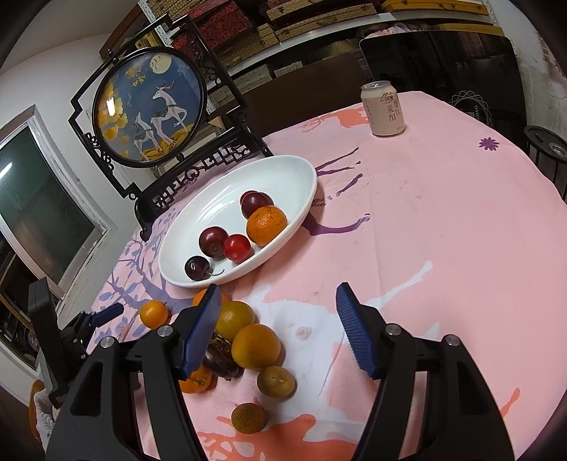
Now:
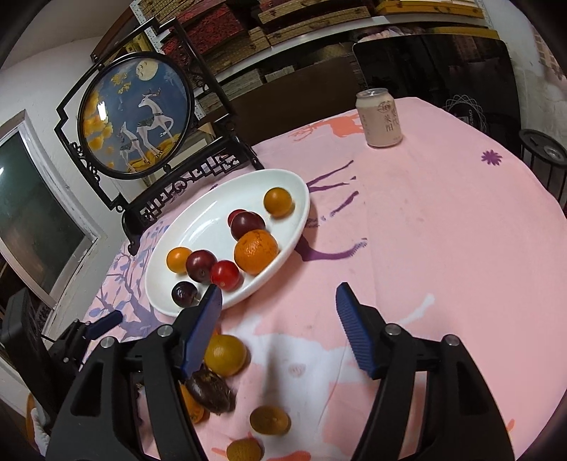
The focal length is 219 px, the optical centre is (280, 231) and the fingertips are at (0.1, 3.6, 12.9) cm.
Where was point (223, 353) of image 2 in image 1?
[232, 318]
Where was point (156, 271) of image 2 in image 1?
[169, 249]
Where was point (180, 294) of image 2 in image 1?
[193, 267]
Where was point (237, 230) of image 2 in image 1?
[248, 209]
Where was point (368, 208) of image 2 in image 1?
[371, 188]
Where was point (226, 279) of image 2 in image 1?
[238, 251]
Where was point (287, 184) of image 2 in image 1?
[295, 168]
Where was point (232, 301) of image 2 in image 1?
[243, 271]
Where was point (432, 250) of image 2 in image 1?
[430, 223]
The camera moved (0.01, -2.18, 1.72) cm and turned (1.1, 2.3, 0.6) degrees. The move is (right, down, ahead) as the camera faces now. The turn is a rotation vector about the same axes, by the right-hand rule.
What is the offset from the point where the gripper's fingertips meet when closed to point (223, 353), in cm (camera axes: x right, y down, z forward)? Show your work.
Same point in image 1: (232, 318)
Lens distortion: too large to triangulate
Estimated depth ≈ 14.6 cm
Right of the camera ≈ -4.4 cm
Down from the camera ≈ 9.4 cm
From the fingertips = (right, down, depth) - fingertips = (-4.4, 9.4, 14.6) - (0.1, 3.6, 12.9) = (-4.5, 5.8, 1.7) cm
Between the fingers? no
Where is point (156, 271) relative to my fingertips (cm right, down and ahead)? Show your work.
Same point in image 1: (169, 249)
Lens distortion: too large to triangulate
Estimated depth ≈ 28.5 cm
Right of the camera ≈ -18.5 cm
Down from the camera ≈ 5.9 cm
From the fingertips = (right, down, depth) - fingertips = (-18.5, 5.9, 28.5) - (0.1, 3.6, 12.9) = (-18.6, 2.3, 15.6) cm
Between the fingers? no
